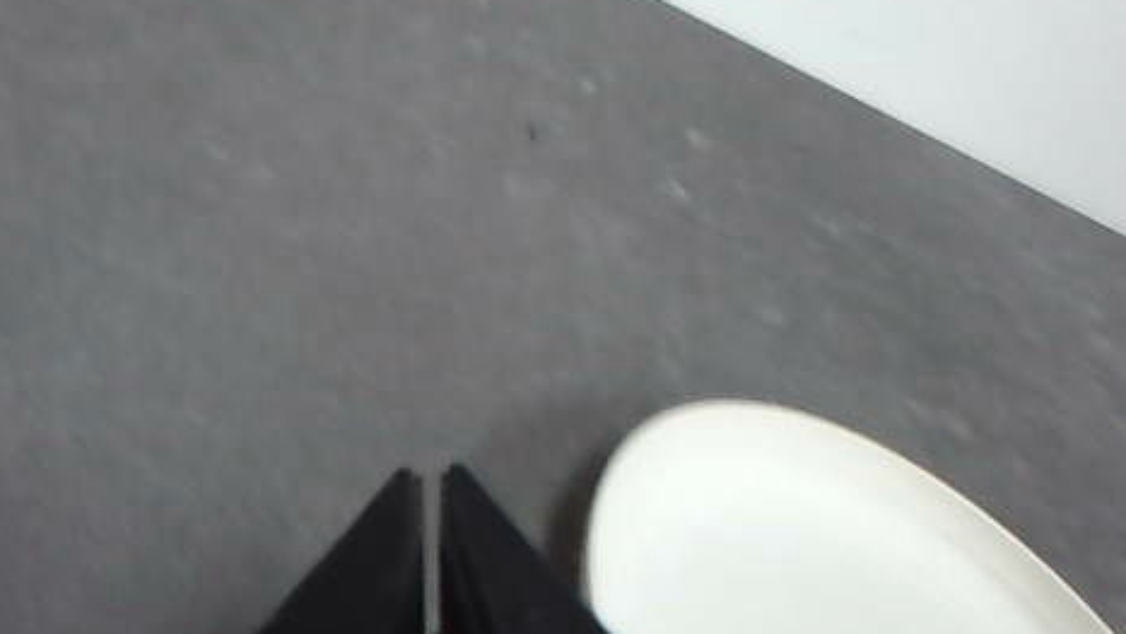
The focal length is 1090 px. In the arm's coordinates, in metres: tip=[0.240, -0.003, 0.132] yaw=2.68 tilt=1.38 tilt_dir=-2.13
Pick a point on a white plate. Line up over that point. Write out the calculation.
White plate: at (852, 620)
Where the gripper would land: below the picture
Error right in the picture ≈ 0.188 m
Error up in the picture ≈ 0.123 m
Picture right, in the arm's axes = (cos(yaw), sin(yaw)) = (cos(2.68), sin(2.68)) = (-0.895, 0.445)
Picture up, in the arm's axes = (-sin(yaw), cos(yaw)) = (-0.445, -0.895)
Move = error right × picture right + error up × picture up = 0.188 × (-0.895, 0.445) + 0.123 × (-0.445, -0.895) = (-0.223, -0.026) m
Target = tip + move = (0.240, -0.003) + (-0.223, -0.026) = (0.017, -0.029) m
Length of the move = √((-0.223)² + (-0.026)²) = 0.225 m
Lined up already (within 0.02 m)? 0.225 ≥ 0.02, so no
